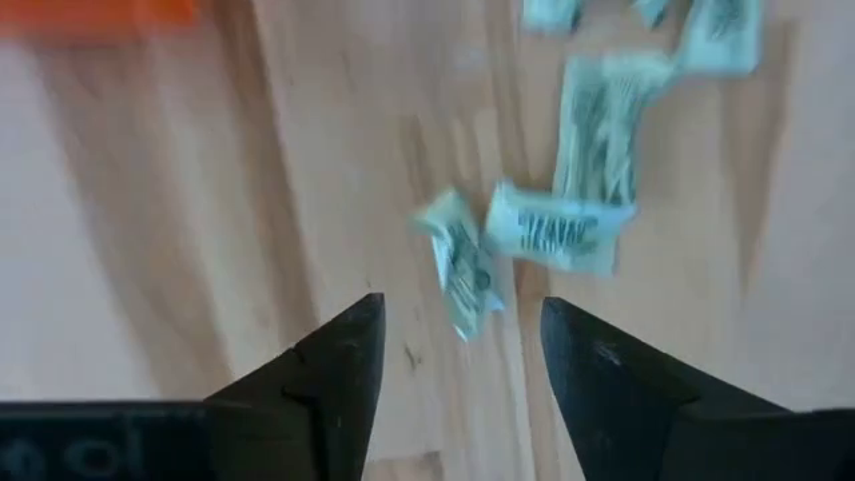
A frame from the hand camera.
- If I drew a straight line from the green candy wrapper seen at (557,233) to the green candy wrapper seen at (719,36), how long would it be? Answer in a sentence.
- Between the green candy wrapper seen at (557,233) and the green candy wrapper seen at (719,36), the distance is 10.1 cm.
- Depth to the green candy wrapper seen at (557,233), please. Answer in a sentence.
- The distance from the camera to the green candy wrapper seen at (557,233) is 18.0 cm.
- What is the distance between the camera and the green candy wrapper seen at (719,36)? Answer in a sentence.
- The depth of the green candy wrapper seen at (719,36) is 17.2 cm.
